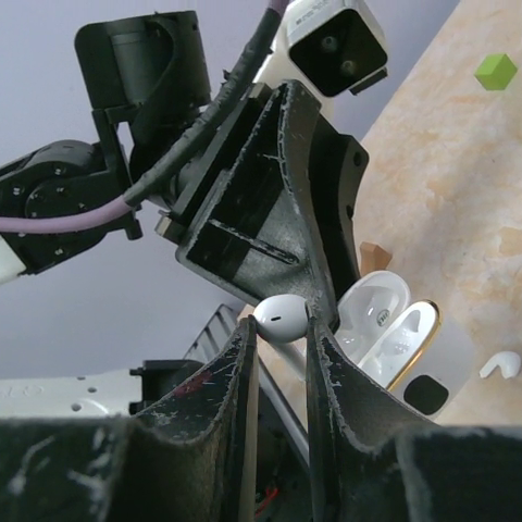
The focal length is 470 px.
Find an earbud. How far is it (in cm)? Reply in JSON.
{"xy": [281, 315], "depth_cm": 14.4}
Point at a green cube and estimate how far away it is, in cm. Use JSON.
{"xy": [496, 71], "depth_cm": 46.7}
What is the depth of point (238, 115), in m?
0.223
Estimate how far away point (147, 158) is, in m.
0.278
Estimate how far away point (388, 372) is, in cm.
16.3
